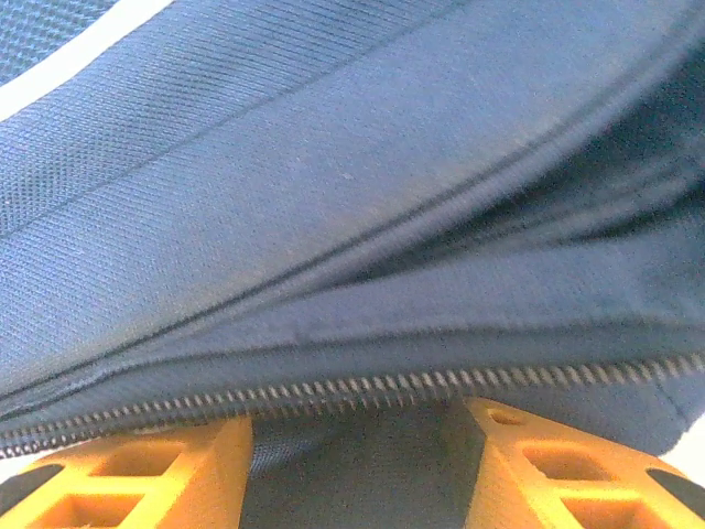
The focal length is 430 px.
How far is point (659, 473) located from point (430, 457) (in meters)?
0.047

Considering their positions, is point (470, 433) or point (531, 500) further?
point (470, 433)

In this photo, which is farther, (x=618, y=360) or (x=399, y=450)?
(x=399, y=450)

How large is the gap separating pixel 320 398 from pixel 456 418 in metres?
0.038

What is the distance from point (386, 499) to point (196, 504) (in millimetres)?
50

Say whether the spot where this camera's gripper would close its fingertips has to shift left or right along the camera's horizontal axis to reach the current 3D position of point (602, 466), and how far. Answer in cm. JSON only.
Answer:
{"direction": "right", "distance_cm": 3.7}

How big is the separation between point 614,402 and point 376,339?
52 millimetres

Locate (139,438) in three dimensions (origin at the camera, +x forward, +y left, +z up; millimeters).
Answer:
(71, 36, -29)

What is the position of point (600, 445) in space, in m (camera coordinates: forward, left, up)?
(0.070, -0.040, -0.030)

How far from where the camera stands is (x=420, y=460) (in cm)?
9.9

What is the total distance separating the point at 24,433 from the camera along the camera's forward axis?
0.066 metres

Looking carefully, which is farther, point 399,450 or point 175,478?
point 399,450

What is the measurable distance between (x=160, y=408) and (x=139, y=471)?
0.014 meters

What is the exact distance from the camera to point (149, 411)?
0.066m

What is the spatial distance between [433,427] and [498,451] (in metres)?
0.031

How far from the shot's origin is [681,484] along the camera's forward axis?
0.197 feet

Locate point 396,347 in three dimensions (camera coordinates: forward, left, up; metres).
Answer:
(0.071, -0.007, -0.014)

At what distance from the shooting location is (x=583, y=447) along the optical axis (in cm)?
7.0

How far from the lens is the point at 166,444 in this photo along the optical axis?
0.071 metres

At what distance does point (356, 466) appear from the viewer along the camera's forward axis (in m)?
0.101

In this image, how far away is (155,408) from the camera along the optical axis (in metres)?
0.067

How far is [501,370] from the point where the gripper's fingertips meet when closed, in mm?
37

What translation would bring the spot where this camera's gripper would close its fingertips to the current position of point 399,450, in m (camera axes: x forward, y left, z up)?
(0.007, -0.009, -0.008)

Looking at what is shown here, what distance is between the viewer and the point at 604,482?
0.061m
